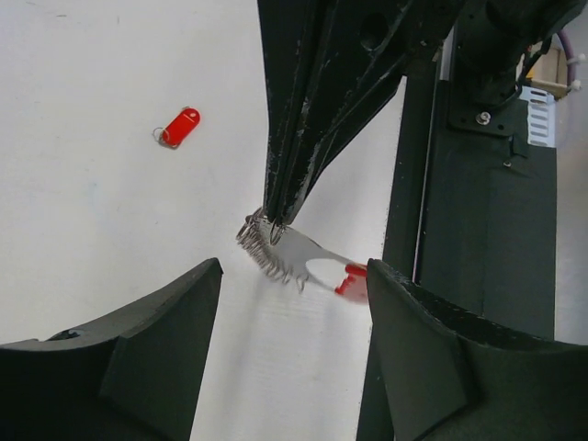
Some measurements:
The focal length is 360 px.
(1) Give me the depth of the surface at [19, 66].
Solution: Roughly 402 mm.
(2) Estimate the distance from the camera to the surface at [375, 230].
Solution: Roughly 359 mm.
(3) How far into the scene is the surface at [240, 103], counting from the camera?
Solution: 394 mm or so.
